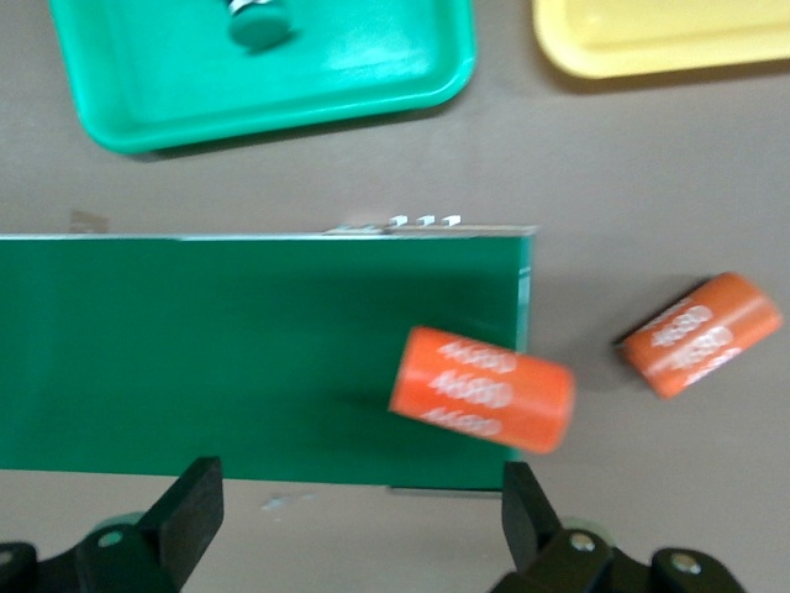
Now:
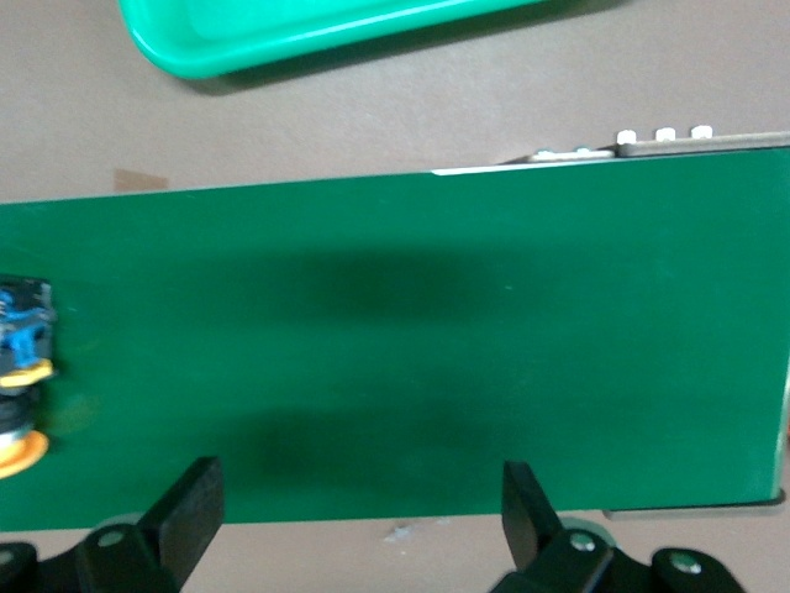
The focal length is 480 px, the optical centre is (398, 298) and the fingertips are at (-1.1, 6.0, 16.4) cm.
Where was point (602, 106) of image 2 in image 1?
[423, 186]
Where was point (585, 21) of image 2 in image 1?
[411, 125]
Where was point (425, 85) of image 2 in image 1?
[294, 164]
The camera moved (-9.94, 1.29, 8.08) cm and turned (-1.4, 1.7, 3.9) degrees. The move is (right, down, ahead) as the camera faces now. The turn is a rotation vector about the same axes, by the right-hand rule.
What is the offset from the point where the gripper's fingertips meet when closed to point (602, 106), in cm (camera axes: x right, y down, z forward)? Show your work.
Match in image 1: (423, 186)
Lens distortion: small
Corrected for the turn = (423, 186) rotated by (1.4, -1.7, -3.9) degrees = (401, 173)
Parallax in x = 401 - 602 = -201 px
Pixels from centre = 401 - 398 = 3 px
Depth = (focal length * move right - pixels from centre * move ahead) / parallax = (480 * (-9.94) - 3 * 8.08) / (-201) = (-4771.2 - 24.24) / (-201) = -4795.44 / (-201) = 23.9 cm
Right of the camera ~ 10.3 cm
Down from the camera ~ -9.6 cm
Offset = (right, down, depth) - fingertips = (10.3, -9.6, 23.9) - (-1.1, 6.0, 16.4) = (11.4, -15.6, 7.5) cm
Would closing now pinch that exact spot? no
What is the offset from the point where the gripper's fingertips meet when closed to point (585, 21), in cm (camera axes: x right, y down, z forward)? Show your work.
Match in image 1: (411, 125)
Lens distortion: small
Corrected for the turn = (411, 125) rotated by (1.4, -1.7, -3.9) degrees = (385, 112)
Parallax in x = 385 - 585 = -200 px
Pixels from centre = 385 - 398 = -13 px
Depth = (focal length * move right - pixels from centre * move ahead) / parallax = (480 * (-9.94) - (-13) * 8.08) / (-200) = (-4771.2 - (-105.04)) / (-200) = -4666.16 / (-200) = 23.3 cm
Right of the camera ~ 9.2 cm
Down from the camera ~ -13.6 cm
Offset = (right, down, depth) - fingertips = (9.2, -13.6, 23.3) - (-1.1, 6.0, 16.4) = (10.3, -19.6, 6.9) cm
Would closing now pinch that exact spot? no
